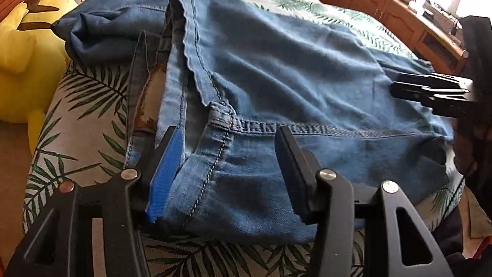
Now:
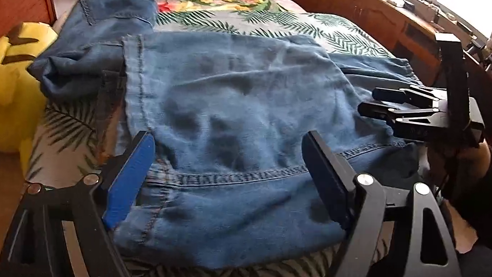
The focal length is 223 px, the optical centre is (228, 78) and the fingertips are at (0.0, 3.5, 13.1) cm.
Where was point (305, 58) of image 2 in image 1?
[344, 44]
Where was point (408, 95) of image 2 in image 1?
[437, 81]
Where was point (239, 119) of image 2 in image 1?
[290, 85]
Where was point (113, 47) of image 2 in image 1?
[153, 11]
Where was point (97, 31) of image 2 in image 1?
out of view
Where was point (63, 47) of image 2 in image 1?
[95, 7]
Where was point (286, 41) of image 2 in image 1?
[326, 26]
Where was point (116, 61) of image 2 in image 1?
[157, 24]
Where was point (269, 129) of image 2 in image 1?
[318, 99]
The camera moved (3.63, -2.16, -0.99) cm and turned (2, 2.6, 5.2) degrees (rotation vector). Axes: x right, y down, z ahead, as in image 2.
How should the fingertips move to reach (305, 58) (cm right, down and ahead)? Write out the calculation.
Match in image 1: (344, 44)
Lens distortion: too large to triangulate
Depth by eye ≈ 27.7 cm
Right of the camera ≈ 10.1 cm
Down from the camera ≈ -2.6 cm
From the fingertips = (right, down, depth) − fingertips = (10.1, -2.6, 27.7) − (0.0, 3.5, 13.1) = (10.1, -6.1, 14.6) cm
Between the fingers? no
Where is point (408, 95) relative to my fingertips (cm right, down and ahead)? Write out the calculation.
Match in image 1: (437, 81)
Lens distortion: too large to triangulate
Depth by eye ≈ 22.3 cm
Right of the camera ≈ 24.0 cm
Down from the camera ≈ 2.2 cm
From the fingertips = (right, down, depth) − fingertips = (24.0, 2.2, 22.3) − (0.0, 3.5, 13.1) = (24.0, -1.3, 9.2) cm
Between the fingers? no
